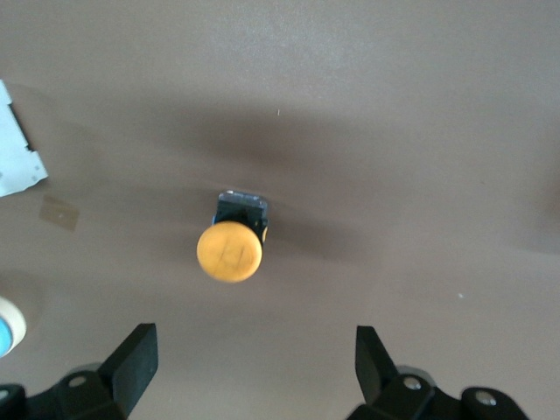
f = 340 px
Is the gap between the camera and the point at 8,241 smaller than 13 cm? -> No.
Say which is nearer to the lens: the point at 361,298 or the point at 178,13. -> The point at 178,13.
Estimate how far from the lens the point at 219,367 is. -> 32.9 cm.
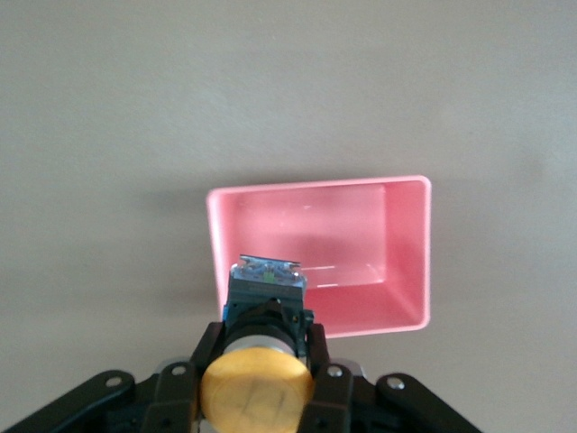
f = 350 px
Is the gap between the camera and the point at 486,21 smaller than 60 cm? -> Yes.
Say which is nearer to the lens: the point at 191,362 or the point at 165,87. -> The point at 191,362.
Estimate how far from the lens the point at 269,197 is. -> 29.3 cm.
